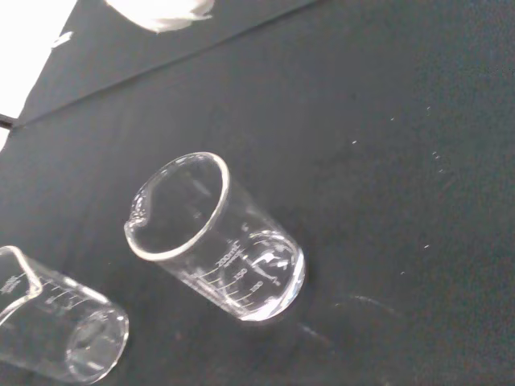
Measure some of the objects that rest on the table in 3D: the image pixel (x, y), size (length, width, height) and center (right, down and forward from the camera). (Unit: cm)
1. clear glass beaker: [191, 219]; [6.6, 6.4, 9.9]; [-2.1, 3.0, 29.9] cm

